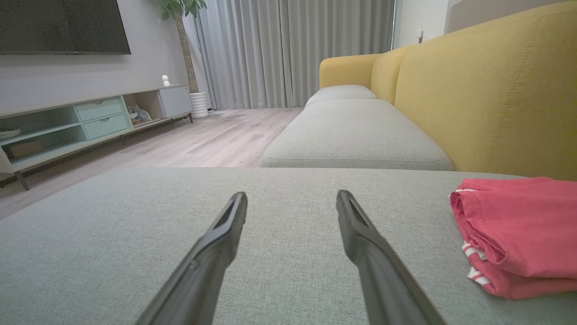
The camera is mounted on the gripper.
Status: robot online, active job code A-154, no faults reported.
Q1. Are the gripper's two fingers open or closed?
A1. The gripper is open, with a clear gap between its fingers.

Q2. Give the depth of pixel (499, 299) relative to the camera.
A2. 0.18 metres

Q3. Estimate depth: the potted plant @ (198, 104).
A3. 3.20 metres

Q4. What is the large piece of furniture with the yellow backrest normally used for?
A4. It is a sofa, used for sitting or lounging on.

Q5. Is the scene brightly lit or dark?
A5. Brightly lit

Q6. Please tell me the depth of the dark television @ (63, 27) as seen from the camera.
A6. 1.72 metres

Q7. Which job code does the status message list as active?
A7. A-154

Q8. From this vantage point, how far off is the low media cabinet @ (90, 122)?
A8. 1.77 metres

